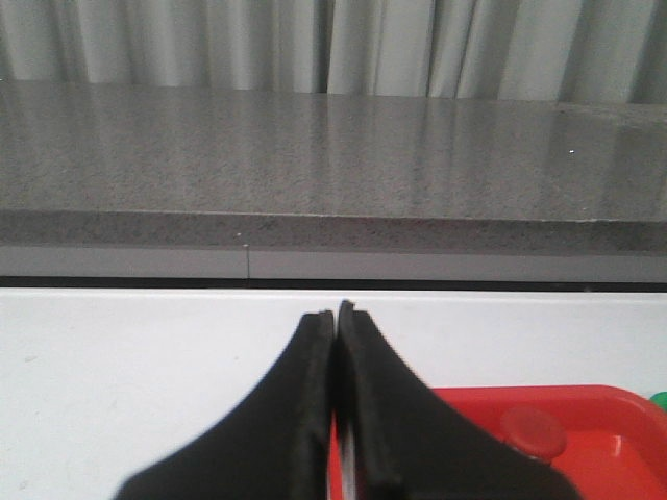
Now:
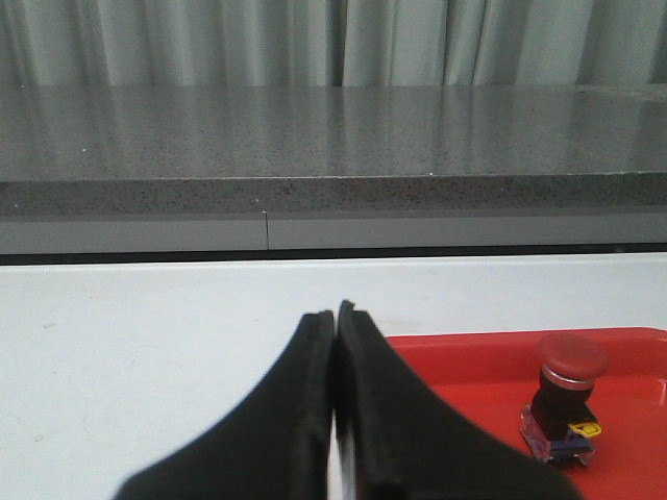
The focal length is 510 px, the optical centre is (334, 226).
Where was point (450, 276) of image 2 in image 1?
[425, 314]
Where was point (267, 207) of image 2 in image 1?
[248, 241]
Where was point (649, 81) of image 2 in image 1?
[628, 100]
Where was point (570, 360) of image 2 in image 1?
[530, 442]
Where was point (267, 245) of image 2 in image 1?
[246, 274]
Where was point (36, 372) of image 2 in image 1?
[17, 416]
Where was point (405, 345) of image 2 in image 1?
hidden
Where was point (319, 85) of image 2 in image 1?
[304, 92]
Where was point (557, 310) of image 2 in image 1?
[523, 356]
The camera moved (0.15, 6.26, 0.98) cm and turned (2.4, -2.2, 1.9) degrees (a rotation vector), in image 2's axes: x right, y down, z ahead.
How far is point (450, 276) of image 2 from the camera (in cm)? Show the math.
Same point in image 1: (425, 314)
Lens distortion: small
Corrected for the turn = (425, 314) rotated by (-2.4, 2.2, -1.9) degrees = (449, 333)
Shift in y = 333 − 276 = 57 px
Pixels from centre = 333 − 226 = 107 px
Depth = (focal length × move down − pixels from centre × move ahead) ÷ shift = (510 × 6.26 − 107 × 0.98) ÷ 57 = (3192.6 − 104.86) ÷ 57 = 3087.74 ÷ 57 = 54.2 cm
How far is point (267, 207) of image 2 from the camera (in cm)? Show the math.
Same point in image 1: (248, 241)
Lens distortion: small
Corrected for the turn = (248, 241) rotated by (-2.4, 2.2, -1.9) degrees = (269, 265)
Shift in y = 265 − 207 = 58 px
Pixels from centre = 265 − 226 = 39 px
Depth = (focal length × move down − pixels from centre × move ahead) ÷ shift = (510 × 6.26 − 39 × 0.98) ÷ 58 = (3192.6 − 38.22) ÷ 58 = 3154.38 ÷ 58 = 54.4 cm
